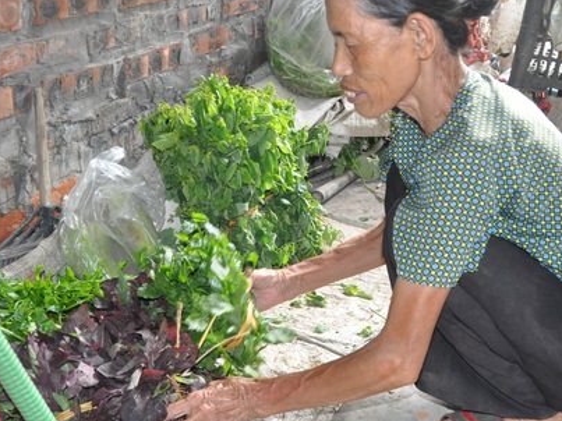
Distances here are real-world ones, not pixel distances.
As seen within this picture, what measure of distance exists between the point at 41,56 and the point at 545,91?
241cm

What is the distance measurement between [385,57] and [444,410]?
1103 mm

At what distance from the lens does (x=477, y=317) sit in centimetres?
204

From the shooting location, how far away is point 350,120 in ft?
12.6

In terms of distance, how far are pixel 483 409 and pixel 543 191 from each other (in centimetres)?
65

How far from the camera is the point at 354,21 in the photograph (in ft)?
5.96

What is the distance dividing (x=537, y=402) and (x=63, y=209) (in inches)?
59.0

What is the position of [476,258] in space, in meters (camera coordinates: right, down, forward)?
(0.43, 0.11, 1.82)

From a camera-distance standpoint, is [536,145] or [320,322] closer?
[536,145]

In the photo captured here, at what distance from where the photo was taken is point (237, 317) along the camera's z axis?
7.08 ft

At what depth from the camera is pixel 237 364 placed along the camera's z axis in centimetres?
227

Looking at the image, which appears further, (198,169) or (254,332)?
(198,169)

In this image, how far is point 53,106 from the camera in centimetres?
275

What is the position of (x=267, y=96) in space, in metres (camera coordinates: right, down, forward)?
(-0.05, -0.41, 2.99)

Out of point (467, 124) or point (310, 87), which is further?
point (310, 87)

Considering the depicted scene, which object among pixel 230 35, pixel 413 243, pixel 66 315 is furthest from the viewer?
pixel 230 35

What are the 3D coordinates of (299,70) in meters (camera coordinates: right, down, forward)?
(0.08, -0.63, 3.75)

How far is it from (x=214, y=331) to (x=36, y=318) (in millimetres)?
437

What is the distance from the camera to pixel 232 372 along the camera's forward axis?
2206 millimetres

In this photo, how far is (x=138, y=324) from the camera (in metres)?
2.16

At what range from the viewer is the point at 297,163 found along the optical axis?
9.99 ft

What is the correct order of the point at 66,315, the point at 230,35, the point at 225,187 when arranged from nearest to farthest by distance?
1. the point at 66,315
2. the point at 225,187
3. the point at 230,35

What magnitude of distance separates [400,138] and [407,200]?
0.94 ft
